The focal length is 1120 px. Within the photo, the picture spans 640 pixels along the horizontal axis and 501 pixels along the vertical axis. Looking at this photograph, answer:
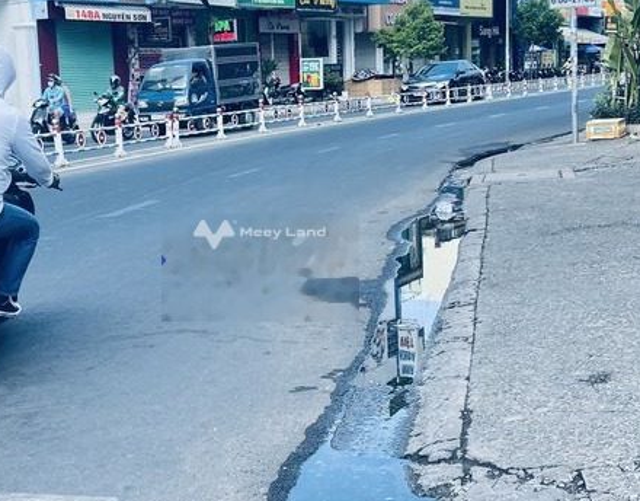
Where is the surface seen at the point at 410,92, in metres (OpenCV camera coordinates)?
(3.34, -5.81, 41.42)

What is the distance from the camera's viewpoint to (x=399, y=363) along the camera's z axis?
6617 millimetres

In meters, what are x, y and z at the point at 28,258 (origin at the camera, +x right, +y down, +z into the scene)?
(-1.84, 0.05, 6.97)

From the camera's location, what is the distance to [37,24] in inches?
1413

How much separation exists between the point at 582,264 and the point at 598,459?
3.99 metres

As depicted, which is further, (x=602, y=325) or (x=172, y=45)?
(x=172, y=45)

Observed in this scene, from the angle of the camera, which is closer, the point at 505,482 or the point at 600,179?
the point at 505,482

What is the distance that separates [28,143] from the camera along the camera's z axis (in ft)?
21.7

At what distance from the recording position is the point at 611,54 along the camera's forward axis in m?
19.0

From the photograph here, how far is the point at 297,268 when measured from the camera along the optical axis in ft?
31.1

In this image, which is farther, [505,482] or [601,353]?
[601,353]

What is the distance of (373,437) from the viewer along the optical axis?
5303 millimetres

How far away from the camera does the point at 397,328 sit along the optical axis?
745cm

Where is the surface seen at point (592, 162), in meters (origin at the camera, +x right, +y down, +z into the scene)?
(3.68, -1.19, 15.35)

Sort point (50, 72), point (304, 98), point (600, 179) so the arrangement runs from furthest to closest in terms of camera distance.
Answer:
1. point (304, 98)
2. point (50, 72)
3. point (600, 179)

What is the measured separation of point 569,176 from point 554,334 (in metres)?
7.58

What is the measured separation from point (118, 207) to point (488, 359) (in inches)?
328

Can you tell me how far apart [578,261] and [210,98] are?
23015 millimetres

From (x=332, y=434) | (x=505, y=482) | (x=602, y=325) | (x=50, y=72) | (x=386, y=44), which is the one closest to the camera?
(x=505, y=482)

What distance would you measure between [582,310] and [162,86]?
24.3m

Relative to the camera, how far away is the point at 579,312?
23.0 ft

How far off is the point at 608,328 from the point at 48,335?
3.52 m

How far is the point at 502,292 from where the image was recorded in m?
7.77
